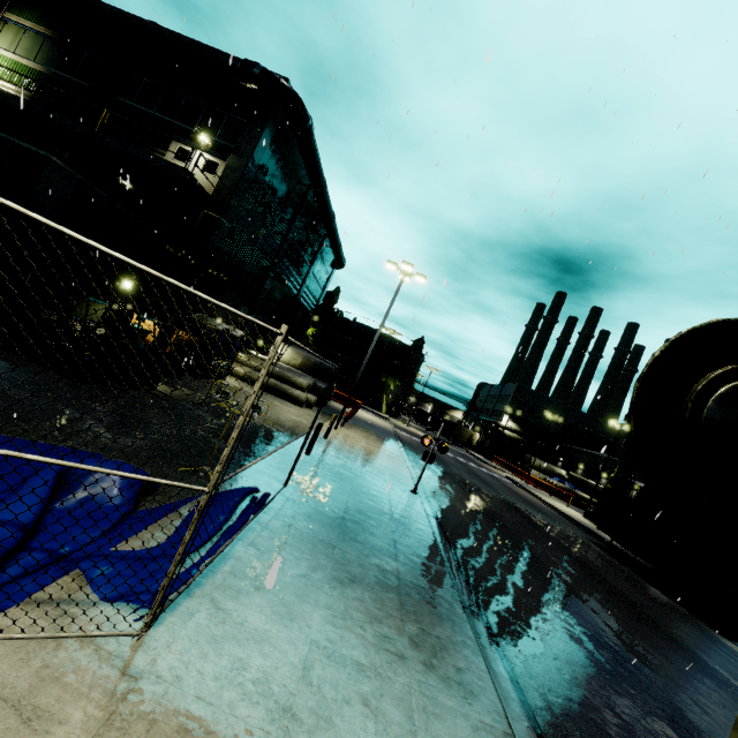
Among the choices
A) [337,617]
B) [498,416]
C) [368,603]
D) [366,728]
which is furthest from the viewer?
[498,416]

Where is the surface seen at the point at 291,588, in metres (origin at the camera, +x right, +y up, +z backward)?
(-1.05, -2.95, -4.96)

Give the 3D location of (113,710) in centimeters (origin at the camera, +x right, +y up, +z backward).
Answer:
(-185, -247, -267)

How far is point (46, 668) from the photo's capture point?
2.75m

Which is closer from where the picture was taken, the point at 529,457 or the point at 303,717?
the point at 303,717

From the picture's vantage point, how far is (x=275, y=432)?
14070 millimetres

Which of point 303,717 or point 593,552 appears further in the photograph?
point 593,552

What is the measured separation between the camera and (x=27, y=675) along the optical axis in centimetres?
265

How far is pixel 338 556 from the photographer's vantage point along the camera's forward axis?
253 inches

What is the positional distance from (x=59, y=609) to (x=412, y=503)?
10133 mm

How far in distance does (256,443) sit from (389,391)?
165 ft

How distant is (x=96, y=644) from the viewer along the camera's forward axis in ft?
10.1

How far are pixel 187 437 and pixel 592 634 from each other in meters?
10.9

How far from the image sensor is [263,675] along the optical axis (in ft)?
11.5

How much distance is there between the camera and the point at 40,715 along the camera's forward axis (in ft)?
8.07

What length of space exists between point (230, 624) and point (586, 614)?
1028cm

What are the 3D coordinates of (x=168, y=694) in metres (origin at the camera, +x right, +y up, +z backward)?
(-1.60, -2.60, -2.95)

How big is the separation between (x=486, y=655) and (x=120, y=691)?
4.76 meters

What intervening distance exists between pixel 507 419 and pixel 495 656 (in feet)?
212

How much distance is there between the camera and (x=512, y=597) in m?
8.78

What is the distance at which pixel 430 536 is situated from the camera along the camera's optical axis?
9.66 meters

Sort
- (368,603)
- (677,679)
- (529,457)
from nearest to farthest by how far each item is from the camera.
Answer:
(368,603), (677,679), (529,457)

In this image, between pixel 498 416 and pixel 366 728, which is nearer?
pixel 366 728
